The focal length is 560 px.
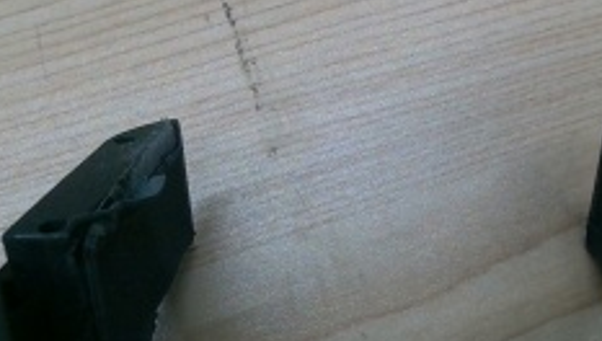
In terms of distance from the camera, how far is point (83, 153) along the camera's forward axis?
0.389ft

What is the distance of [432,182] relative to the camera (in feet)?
0.361

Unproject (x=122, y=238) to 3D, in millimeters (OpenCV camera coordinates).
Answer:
(-22, 8, 72)

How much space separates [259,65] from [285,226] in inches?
1.49

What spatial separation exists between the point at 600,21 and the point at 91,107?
11.5 centimetres

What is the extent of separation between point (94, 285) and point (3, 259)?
0.178 feet

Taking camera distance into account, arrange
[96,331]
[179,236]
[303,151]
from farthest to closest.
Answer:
[303,151] > [179,236] > [96,331]

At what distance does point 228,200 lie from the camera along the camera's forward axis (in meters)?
0.112

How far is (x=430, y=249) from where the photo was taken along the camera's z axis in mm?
104

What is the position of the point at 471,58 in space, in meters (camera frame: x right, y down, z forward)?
(0.038, -0.025, 0.122)

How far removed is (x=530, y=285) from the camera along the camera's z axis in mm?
100

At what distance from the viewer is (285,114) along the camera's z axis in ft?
0.391

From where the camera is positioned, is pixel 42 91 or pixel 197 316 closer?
pixel 197 316

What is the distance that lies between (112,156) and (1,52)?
0.068m

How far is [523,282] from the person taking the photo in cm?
10.0

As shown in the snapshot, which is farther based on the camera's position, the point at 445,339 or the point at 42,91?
the point at 42,91

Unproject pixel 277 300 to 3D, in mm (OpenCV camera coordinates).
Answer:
(-4, 24, 103)

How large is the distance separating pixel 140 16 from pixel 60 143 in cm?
3.5

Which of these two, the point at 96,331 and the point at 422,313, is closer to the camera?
the point at 96,331

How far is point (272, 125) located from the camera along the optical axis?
0.388 ft

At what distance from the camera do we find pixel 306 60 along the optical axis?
0.409 feet

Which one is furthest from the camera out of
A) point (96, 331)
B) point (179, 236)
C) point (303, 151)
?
point (303, 151)

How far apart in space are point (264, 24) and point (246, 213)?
4.6 cm
